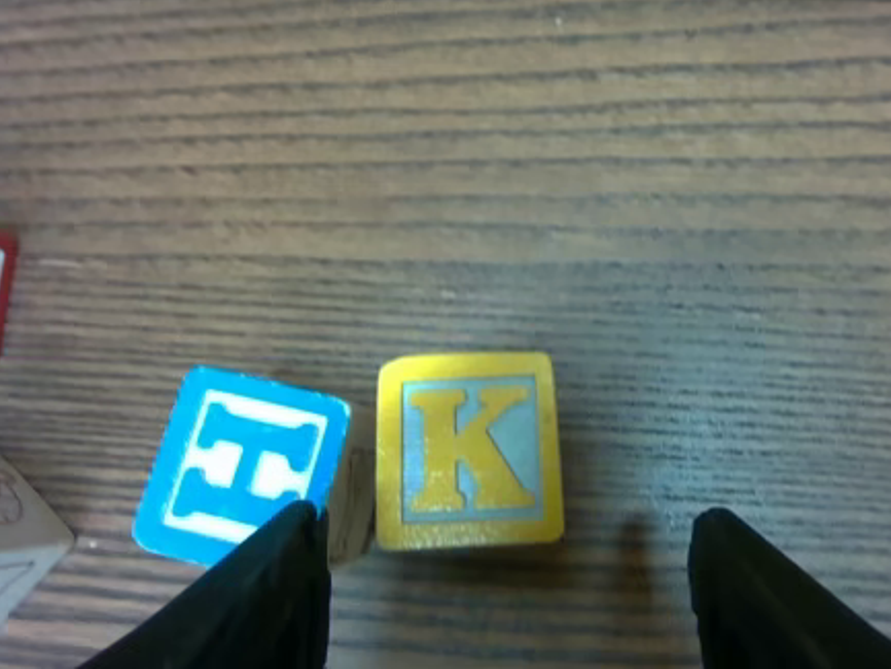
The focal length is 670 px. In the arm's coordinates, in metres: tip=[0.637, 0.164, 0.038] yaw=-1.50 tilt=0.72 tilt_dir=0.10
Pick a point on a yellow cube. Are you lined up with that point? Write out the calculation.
Yellow cube: at (468, 472)
Going straight down, the gripper lands at: (529, 535)
Error right in the picture: about -0.010 m
Error up in the picture: about 0.010 m
Picture right, in the arm's axes = (cos(yaw), sin(yaw)) = (cos(-1.50), sin(-1.50)) = (0.071, -0.997)
Picture up, in the arm's axes = (-sin(yaw), cos(yaw)) = (0.997, 0.071)
Move = error right * picture right + error up * picture up = -0.010 * (0.071, -0.997) + 0.010 * (0.997, 0.071) = (0.009, 0.011) m
Goal = tip + move = (0.637, 0.164) + (0.009, 0.011) = (0.646, 0.175) m
Length of the move = sqrt(0.009^2 + 0.011^2) = 0.014 m
Lined up (within 0.02 m)? 0.014 < 0.02, so yes
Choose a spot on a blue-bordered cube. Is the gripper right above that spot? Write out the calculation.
Blue-bordered cube: at (250, 455)
Going straight down, the gripper lands at: (529, 535)
Error right in the picture: about -0.045 m
Error up in the picture: about 0.012 m
Picture right, in the arm's axes = (cos(yaw), sin(yaw)) = (cos(-1.50), sin(-1.50)) = (0.071, -0.997)
Picture up, in the arm's axes = (-sin(yaw), cos(yaw)) = (0.997, 0.071)
Move = error right * picture right + error up * picture up = -0.045 * (0.071, -0.997) + 0.012 * (0.997, 0.071) = (0.009, 0.046) m
Goal = tip + move = (0.637, 0.164) + (0.009, 0.046) = (0.646, 0.210) m
Length of the move = sqrt(0.009^2 + 0.046^2) = 0.047 m
Lined up (within 0.02 m)? 0.047 >= 0.02, so no
